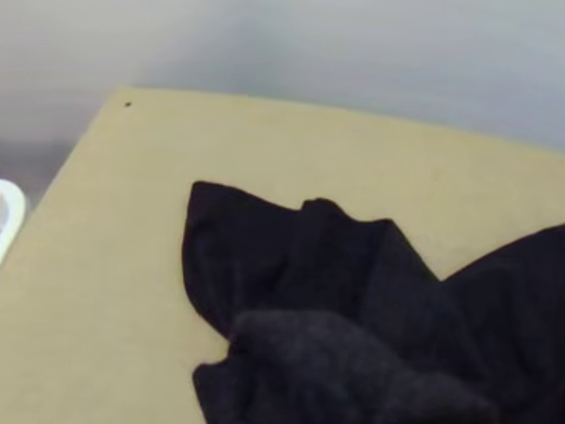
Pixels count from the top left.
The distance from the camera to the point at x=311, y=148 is 436 millimetres.
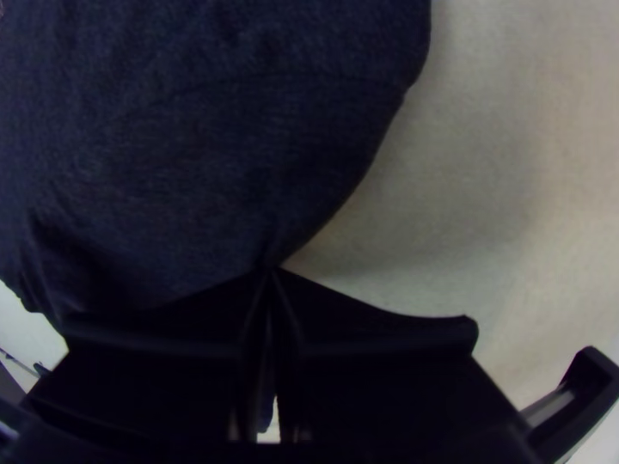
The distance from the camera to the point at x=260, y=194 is 96 millimetres.
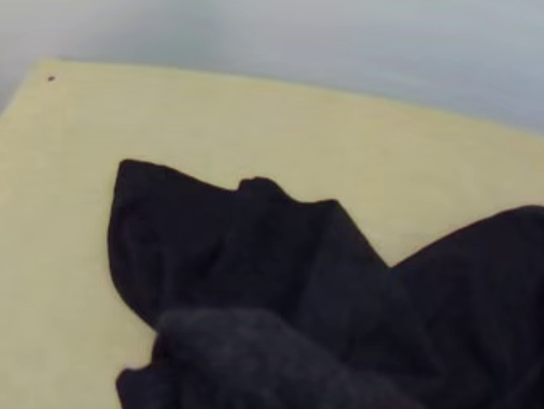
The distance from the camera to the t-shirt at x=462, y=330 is 300 millimetres.
